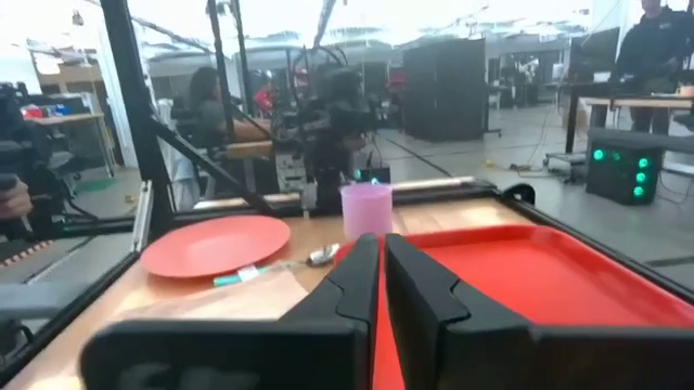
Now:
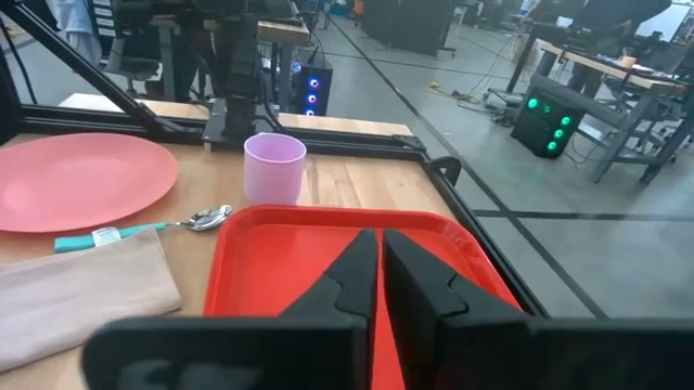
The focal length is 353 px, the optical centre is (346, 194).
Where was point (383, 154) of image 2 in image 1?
[456, 196]
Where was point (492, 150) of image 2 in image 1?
[572, 208]
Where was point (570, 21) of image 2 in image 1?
[608, 74]
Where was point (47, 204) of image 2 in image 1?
[201, 262]
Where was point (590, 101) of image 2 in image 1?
[664, 137]
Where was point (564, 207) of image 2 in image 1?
[682, 251]
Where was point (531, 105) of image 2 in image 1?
[598, 157]
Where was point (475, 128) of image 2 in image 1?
[545, 192]
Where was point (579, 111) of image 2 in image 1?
[656, 149]
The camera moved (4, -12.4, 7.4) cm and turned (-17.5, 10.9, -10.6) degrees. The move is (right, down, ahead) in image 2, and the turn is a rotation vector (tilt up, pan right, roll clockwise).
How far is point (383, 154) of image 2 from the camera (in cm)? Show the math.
In image 1: (456, 196)
Lens distortion: small
Corrected for the turn = (456, 196) rotated by (17.5, -10.9, 10.6) degrees = (396, 102)
Parallax in y = 102 - 154 = -52 px
Pixels from centre = 102 - 194 = -92 px
Depth = (focal length · move down - pixels from centre · move ahead) / parallax = (353 · (-12.4) - (-92) · 7.4) / (-52) = (-4377.2 - (-680.8)) / (-52) = -3696.4 / (-52) = 71.1 cm
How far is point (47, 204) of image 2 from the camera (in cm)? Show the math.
In image 1: (201, 262)
Lens distortion: small
Corrected for the turn = (201, 262) rotated by (17.5, -10.9, 10.6) degrees = (114, 117)
Parallax in y = 117 - 204 = -87 px
Pixels from centre = 117 - 194 = -77 px
Depth = (focal length · move down - pixels from centre · move ahead) / parallax = (353 · (-12.4) - (-77) · 7.4) / (-87) = (-4377.2 - (-569.8)) / (-87) = -3807.4 / (-87) = 43.8 cm
